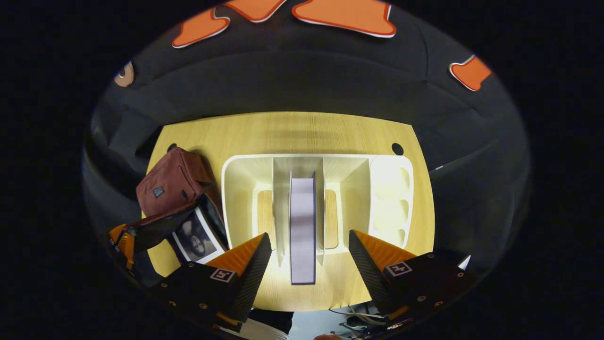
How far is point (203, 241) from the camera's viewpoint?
0.964 feet

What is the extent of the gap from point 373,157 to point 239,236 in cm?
31.8

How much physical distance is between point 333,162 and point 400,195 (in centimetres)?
14.9

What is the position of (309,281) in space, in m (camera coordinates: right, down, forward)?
(0.008, 0.149, 0.141)

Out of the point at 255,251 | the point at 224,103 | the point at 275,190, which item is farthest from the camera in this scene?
the point at 224,103

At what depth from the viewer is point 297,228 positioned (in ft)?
0.54

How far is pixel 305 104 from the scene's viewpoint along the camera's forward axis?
1.426ft

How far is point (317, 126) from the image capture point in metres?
0.49

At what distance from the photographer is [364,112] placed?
464mm

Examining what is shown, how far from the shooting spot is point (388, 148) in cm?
48.3

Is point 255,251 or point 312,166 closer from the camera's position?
point 255,251

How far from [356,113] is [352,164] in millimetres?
315

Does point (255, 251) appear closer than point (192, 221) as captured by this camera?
Yes

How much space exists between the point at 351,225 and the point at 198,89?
56.1 centimetres

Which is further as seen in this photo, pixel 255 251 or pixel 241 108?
pixel 241 108

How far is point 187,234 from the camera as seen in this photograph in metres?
0.29

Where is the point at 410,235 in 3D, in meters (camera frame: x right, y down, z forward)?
(0.361, 0.237, 0.379)

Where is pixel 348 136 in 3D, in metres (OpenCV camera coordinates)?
(0.153, -0.143, 0.486)

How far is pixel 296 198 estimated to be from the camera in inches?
6.88

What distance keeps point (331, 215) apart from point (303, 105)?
38.3 cm

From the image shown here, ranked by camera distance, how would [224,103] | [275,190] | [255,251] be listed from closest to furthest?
[255,251] < [275,190] < [224,103]

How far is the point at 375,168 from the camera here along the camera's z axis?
0.825 ft

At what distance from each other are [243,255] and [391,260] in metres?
0.11
